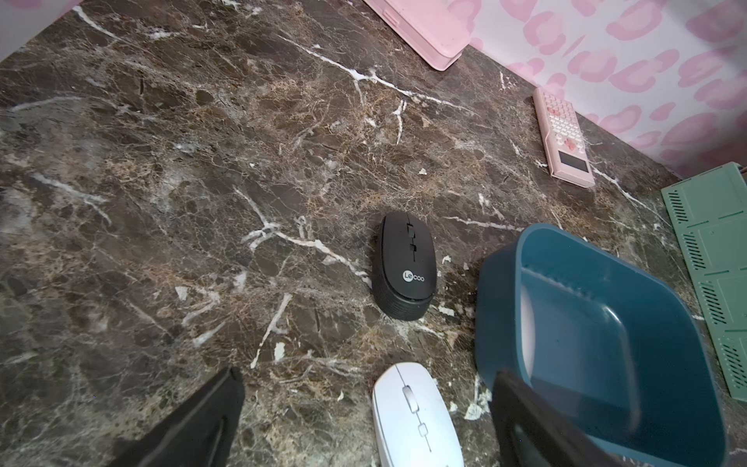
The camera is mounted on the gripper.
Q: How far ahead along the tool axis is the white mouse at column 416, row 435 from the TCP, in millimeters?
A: 43 mm.
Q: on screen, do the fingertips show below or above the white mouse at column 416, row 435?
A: Above.
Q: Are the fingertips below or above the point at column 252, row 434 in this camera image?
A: Above.
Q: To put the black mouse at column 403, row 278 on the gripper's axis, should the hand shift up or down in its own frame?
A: Down.
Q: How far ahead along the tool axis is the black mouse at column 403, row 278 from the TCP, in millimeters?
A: 120 mm.
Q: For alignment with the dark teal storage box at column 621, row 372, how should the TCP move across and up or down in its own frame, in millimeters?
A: Right by 297 mm / down by 183 mm.
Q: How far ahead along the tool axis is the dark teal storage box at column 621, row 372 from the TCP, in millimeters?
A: 139 mm.
